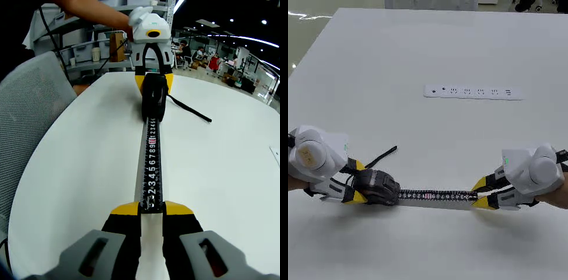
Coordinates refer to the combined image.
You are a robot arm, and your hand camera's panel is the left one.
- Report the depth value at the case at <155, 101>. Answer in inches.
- The case at <155, 101> sits about 8 in away.
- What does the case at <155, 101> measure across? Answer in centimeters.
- Probably around 5 cm.
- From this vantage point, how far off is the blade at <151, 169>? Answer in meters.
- The blade at <151, 169> sits about 0.15 m away.
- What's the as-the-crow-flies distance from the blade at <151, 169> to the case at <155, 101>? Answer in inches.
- approx 5 in
